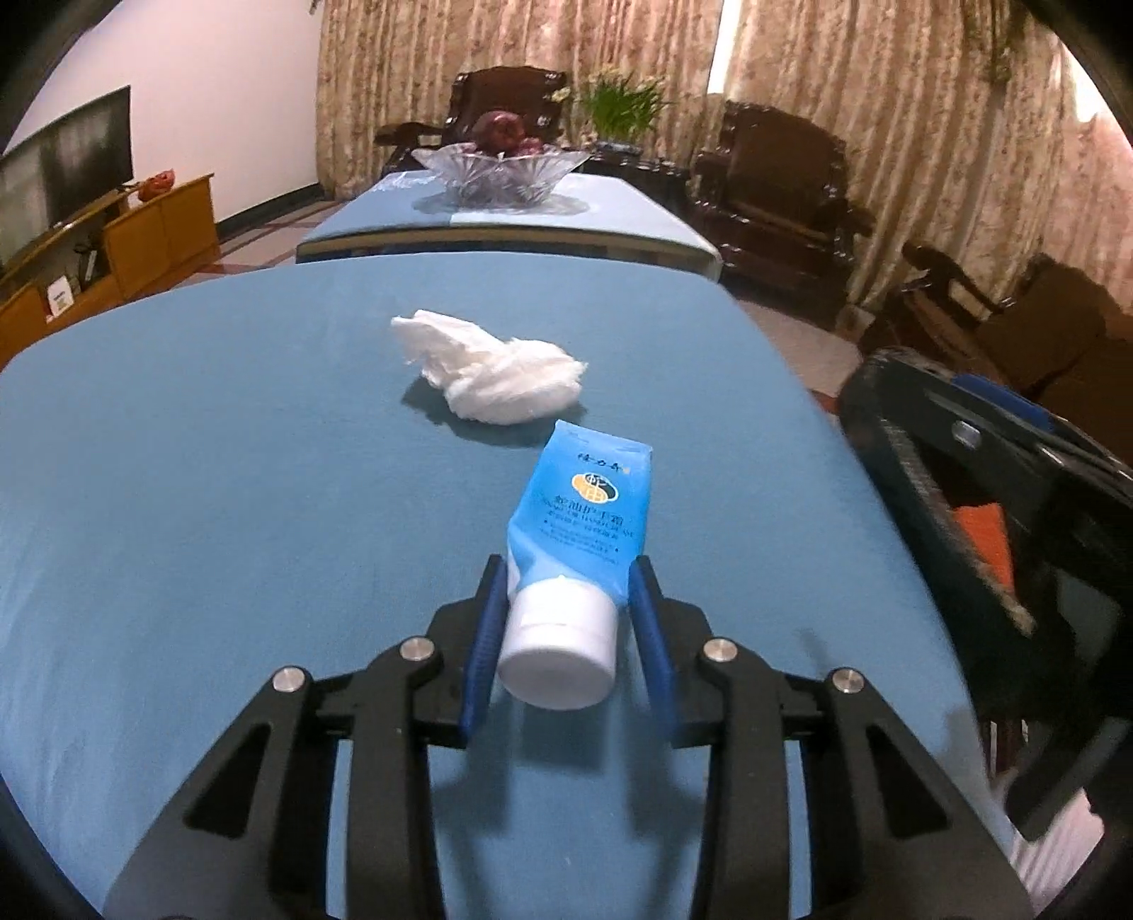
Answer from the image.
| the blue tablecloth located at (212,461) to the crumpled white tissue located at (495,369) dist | 17 centimeters. |
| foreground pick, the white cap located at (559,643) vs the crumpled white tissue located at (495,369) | The white cap. |
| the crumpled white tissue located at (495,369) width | 4 centimeters. |
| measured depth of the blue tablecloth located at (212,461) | 18 centimeters. |
